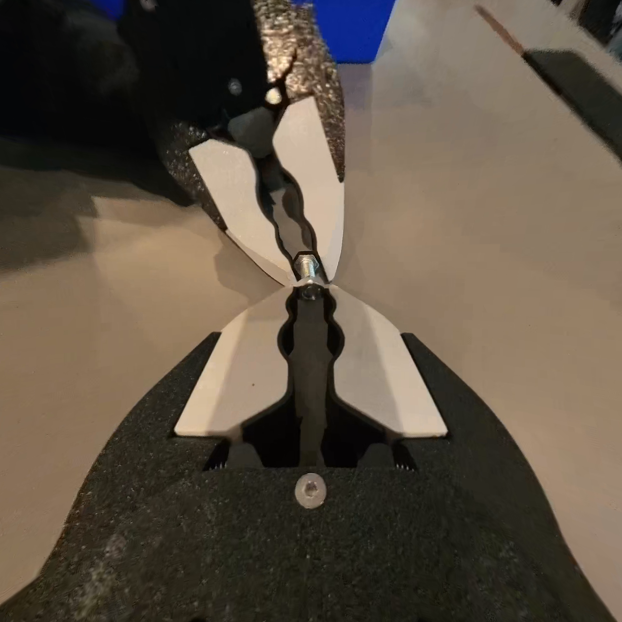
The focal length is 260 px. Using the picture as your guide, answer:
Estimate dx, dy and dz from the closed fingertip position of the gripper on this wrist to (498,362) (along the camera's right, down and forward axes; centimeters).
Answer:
(12.5, 4.5, 3.2)

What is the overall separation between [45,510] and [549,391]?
28.2cm

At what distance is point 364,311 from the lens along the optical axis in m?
0.105

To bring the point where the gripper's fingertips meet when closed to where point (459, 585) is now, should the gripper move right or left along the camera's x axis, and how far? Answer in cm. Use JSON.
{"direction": "right", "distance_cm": 2.2}

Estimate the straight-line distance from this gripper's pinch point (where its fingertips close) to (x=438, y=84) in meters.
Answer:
0.329

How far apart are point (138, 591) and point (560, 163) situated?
412mm

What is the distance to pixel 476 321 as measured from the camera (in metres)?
0.184

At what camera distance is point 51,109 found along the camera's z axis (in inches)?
6.87

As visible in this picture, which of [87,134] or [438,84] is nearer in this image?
[87,134]

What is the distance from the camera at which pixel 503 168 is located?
0.254 metres

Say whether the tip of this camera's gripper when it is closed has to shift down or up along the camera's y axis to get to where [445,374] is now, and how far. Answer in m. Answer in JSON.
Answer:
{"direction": "down", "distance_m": 0.029}

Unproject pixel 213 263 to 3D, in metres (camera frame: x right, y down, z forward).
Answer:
(-0.066, -0.032, 0.175)

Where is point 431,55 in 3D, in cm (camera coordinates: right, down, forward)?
(14.8, -31.5, 32.2)

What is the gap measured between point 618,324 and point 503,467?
24.2 centimetres

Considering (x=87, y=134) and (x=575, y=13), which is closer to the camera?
(x=87, y=134)

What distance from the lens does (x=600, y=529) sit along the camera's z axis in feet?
0.469

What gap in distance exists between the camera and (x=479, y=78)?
0.314 m

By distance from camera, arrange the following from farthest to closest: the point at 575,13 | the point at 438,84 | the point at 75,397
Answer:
the point at 575,13 → the point at 438,84 → the point at 75,397

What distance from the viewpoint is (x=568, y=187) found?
0.255m

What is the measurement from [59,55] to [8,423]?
21.0 centimetres

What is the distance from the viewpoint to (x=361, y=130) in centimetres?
25.0

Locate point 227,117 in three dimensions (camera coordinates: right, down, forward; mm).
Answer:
(-42, -97, 131)

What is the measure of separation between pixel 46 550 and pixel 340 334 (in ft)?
0.510

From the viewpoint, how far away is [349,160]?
231 millimetres

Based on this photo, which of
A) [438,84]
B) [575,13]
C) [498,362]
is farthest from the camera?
[575,13]

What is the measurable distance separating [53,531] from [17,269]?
0.470 feet
